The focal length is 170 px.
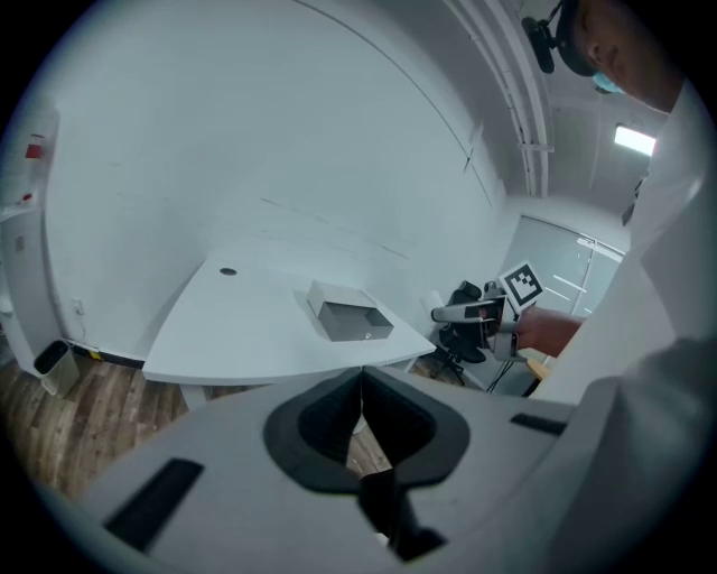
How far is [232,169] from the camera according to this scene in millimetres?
494

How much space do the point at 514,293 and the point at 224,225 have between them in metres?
0.906

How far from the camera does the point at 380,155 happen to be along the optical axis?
2.552 feet

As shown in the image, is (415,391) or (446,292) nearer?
(415,391)

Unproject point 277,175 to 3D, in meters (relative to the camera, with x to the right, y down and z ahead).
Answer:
(-0.343, -0.460, 0.596)

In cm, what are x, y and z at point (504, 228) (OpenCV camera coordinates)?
(209.1, -81.6, 191.5)

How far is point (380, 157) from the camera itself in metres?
0.784

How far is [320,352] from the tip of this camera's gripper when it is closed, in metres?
0.326

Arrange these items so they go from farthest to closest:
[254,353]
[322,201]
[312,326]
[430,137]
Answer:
1. [430,137]
2. [322,201]
3. [312,326]
4. [254,353]

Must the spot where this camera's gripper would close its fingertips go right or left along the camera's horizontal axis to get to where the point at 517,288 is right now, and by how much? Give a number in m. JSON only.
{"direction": "right", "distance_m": 0.234}

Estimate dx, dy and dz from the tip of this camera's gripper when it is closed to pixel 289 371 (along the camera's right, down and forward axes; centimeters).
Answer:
(-14.7, 12.1, 19.3)

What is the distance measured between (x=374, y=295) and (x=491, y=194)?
1.927 m

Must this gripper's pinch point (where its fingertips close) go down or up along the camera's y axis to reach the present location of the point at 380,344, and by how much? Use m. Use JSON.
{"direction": "down", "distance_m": 0.145}

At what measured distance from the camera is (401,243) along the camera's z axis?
111.7 cm

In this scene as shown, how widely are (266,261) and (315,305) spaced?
36.6 centimetres

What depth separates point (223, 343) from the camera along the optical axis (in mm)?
284

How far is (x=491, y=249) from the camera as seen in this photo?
6.751 ft

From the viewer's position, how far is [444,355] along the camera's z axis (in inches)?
80.14

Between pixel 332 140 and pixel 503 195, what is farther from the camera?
pixel 503 195

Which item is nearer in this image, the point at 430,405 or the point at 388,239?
the point at 430,405

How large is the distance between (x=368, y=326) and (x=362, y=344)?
0.192 feet

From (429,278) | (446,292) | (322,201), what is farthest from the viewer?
(446,292)

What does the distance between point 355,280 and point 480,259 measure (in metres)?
1.964

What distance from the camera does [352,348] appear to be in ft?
1.528

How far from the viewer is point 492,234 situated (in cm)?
197.6

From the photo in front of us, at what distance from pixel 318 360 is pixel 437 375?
1987mm

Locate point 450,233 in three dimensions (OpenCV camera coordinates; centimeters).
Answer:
(83.4, -46.6, 139.1)
